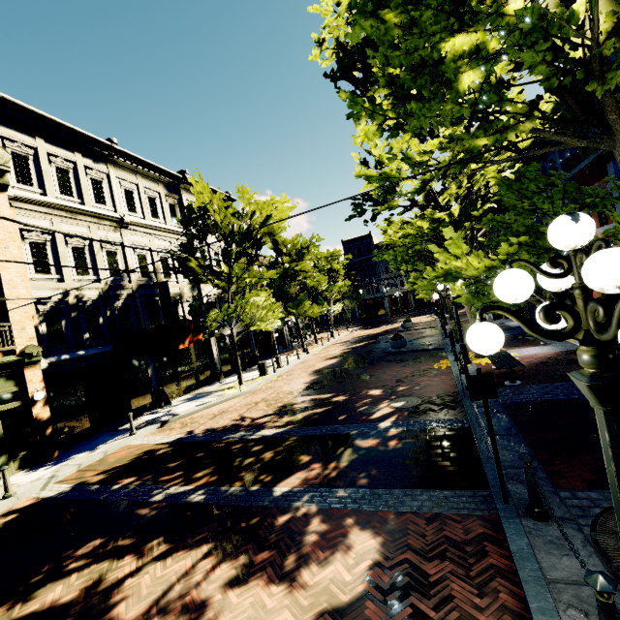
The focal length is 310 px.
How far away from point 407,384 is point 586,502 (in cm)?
774

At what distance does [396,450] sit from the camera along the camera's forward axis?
713 centimetres

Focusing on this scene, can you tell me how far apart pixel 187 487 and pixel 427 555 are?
5.66 meters

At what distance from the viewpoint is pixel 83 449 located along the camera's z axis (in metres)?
11.9

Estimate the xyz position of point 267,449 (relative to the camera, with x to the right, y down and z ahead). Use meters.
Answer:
(-1.18, 3.90, 8.70)

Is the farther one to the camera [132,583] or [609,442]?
[132,583]

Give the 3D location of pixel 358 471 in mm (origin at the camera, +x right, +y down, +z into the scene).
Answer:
(1042, 3437, 6605)

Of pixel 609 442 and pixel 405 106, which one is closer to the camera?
pixel 609 442

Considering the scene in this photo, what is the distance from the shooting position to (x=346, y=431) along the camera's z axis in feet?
28.8

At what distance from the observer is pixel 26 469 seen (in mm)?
10633

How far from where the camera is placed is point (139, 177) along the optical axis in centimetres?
1836

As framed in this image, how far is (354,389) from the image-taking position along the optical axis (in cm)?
1282

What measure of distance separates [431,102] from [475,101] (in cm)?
55

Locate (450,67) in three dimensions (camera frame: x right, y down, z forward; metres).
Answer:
(1.59, -2.74, 3.50)

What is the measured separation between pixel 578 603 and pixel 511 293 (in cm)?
348

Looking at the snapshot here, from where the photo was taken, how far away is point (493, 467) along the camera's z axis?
555 centimetres

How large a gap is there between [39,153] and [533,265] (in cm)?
1862

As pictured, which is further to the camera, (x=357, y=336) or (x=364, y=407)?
(x=357, y=336)

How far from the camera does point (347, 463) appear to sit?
7.02 metres

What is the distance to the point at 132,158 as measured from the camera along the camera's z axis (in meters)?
17.5

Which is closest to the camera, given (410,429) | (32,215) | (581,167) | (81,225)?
(410,429)

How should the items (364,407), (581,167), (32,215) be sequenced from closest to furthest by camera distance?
(364,407), (581,167), (32,215)

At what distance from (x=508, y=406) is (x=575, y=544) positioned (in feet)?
15.3
